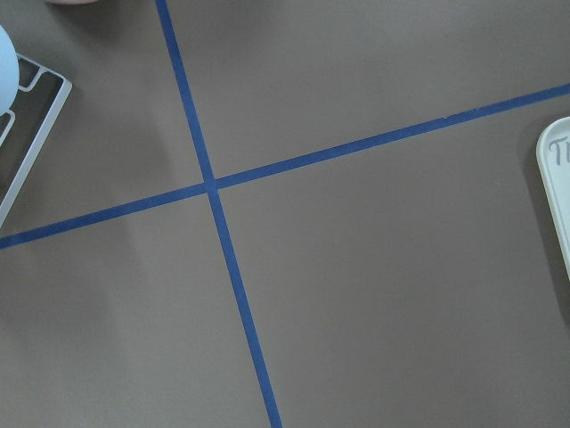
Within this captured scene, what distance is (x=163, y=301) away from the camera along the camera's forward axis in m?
0.381

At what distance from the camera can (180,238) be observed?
383 mm

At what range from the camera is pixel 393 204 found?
15.55 inches

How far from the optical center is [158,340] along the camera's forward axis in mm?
379

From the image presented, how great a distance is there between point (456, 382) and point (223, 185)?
288mm

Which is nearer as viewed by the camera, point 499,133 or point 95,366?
point 95,366

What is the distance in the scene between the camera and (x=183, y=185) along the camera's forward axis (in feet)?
1.265

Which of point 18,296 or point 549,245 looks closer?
point 18,296

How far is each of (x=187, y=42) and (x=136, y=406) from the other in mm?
339

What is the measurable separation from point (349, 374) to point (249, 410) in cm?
9.8

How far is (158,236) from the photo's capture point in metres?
0.382

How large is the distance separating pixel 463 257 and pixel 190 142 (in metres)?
0.281

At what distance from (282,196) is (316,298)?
100 mm

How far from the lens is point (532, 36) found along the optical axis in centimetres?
40.9

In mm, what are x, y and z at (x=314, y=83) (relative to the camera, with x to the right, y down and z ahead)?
(28, -127, 395)

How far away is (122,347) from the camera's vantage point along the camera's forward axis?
37.7cm

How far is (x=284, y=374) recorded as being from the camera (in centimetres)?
38.4

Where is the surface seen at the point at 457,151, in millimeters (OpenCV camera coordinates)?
(166, -63, 400)

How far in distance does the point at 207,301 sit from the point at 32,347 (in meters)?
0.162

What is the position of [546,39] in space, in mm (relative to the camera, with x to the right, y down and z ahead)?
(260, -176, 410)
